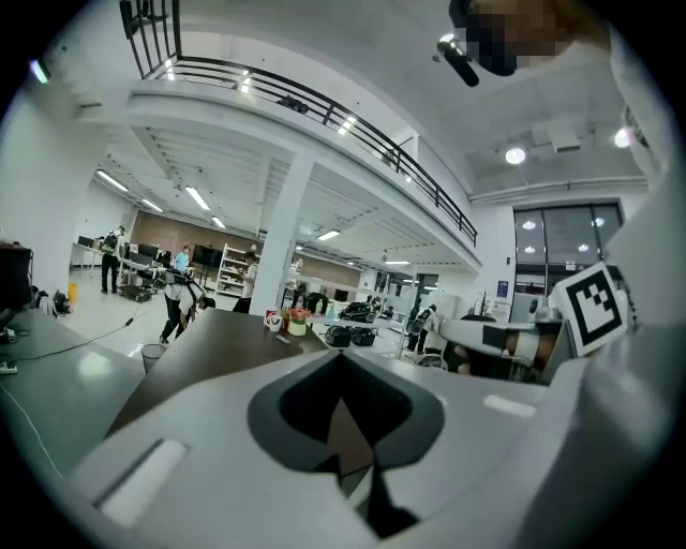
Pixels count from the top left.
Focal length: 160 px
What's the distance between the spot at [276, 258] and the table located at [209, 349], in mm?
In the real scene, the spot at [276, 258] and the table located at [209, 349] are separated by 917 mm, point to point.
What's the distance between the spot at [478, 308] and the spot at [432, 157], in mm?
In the real scene, the spot at [478, 308] and the spot at [432, 157] are separated by 4032 mm, point to point.
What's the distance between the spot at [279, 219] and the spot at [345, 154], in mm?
In the real scene, the spot at [279, 219] and the spot at [345, 154] are separated by 1025 mm, point to point.
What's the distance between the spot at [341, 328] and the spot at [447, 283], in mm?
In the real scene, the spot at [341, 328] and the spot at [447, 283] are separated by 4279 mm, point to point.
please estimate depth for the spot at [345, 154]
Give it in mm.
Measured from the camera, the spot at [345, 154] is 1514 mm away.
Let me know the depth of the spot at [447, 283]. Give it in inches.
Measured from the camera, the spot at [447, 283] is 180.9 in away.
